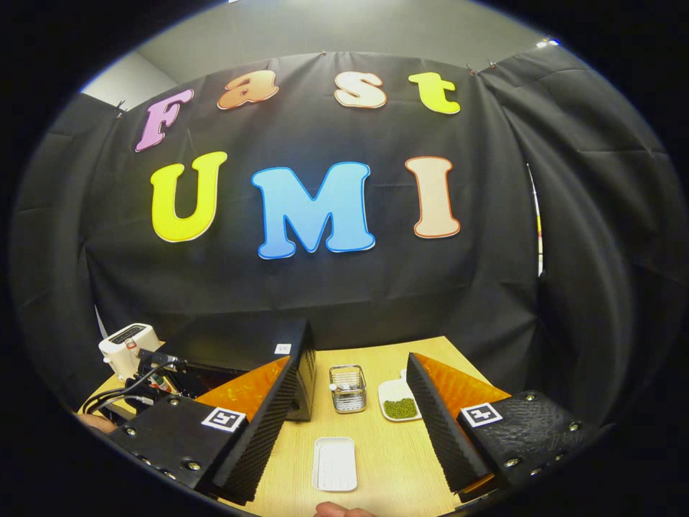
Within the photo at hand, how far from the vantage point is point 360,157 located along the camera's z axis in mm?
622

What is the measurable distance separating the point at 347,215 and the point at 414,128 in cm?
41.2

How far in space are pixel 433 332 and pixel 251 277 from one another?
0.619 m

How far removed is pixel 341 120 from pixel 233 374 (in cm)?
79.6

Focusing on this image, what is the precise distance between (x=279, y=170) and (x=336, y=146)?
0.187m

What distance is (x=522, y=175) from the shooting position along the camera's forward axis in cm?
58.6

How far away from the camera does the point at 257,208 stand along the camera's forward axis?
0.617 m

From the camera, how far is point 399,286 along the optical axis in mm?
671

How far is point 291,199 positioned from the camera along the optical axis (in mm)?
621

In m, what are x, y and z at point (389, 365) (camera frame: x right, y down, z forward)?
(0.124, 0.336, 0.563)

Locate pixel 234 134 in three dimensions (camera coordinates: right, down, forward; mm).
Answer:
(-352, -451, 574)

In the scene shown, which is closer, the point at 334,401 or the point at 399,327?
the point at 334,401

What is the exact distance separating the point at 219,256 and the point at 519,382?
1.274 meters

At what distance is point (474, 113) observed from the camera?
0.603 m

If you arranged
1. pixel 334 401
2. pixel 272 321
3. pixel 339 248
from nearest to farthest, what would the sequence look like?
pixel 334 401
pixel 272 321
pixel 339 248

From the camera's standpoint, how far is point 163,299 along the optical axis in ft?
1.964

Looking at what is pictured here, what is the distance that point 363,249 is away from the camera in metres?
0.652

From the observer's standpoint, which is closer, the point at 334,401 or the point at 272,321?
the point at 334,401

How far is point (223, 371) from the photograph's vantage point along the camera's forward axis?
0.320 meters

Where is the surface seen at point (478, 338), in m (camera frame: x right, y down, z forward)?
(0.479, 0.322, 0.676)

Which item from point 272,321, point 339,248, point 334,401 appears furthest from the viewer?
point 339,248

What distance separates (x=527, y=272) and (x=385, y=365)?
0.609 meters

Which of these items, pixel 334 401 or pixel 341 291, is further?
pixel 341 291
